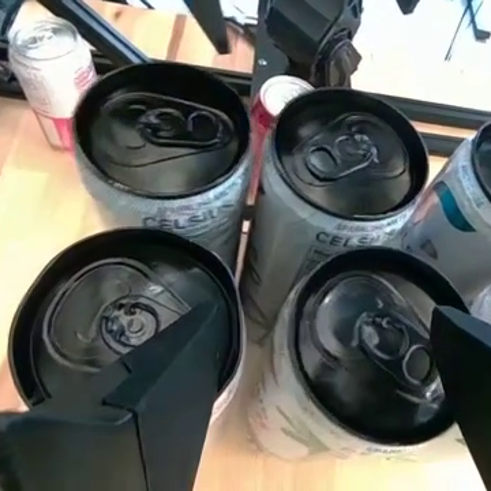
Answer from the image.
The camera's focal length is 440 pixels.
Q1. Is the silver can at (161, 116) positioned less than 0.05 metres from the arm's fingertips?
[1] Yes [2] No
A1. 2

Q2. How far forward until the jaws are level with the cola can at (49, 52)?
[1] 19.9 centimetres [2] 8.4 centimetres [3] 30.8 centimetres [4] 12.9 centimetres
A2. 3

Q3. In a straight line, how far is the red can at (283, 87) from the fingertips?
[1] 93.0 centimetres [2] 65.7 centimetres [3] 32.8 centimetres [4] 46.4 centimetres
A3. 3

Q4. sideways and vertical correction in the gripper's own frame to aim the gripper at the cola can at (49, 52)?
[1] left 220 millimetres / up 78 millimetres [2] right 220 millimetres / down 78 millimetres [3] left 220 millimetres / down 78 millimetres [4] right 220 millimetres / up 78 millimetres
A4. 1

